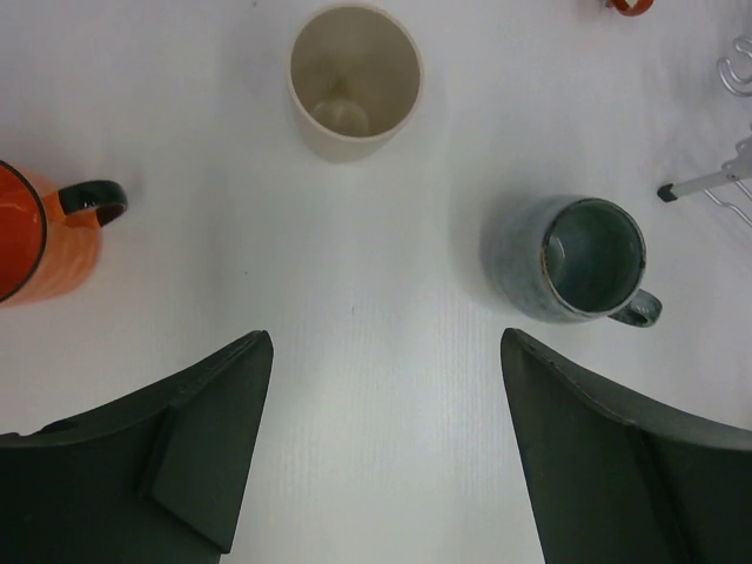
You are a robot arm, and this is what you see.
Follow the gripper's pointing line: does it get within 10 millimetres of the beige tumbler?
no

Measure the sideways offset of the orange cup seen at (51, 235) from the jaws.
left 182 millimetres

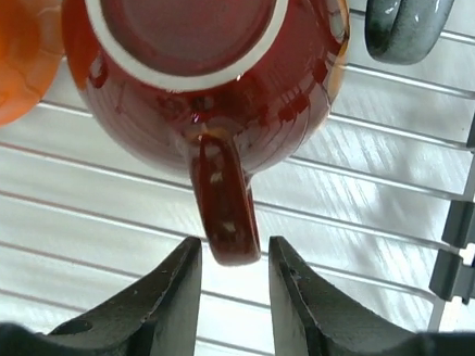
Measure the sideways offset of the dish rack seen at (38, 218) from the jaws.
left 114 millimetres

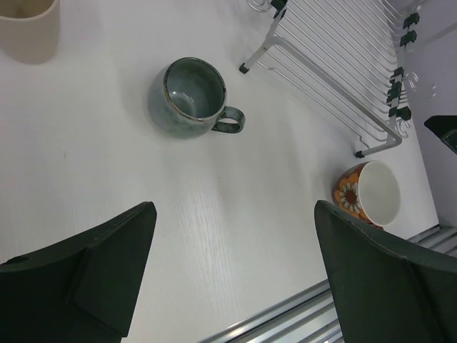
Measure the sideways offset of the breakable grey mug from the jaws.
left 64 millimetres

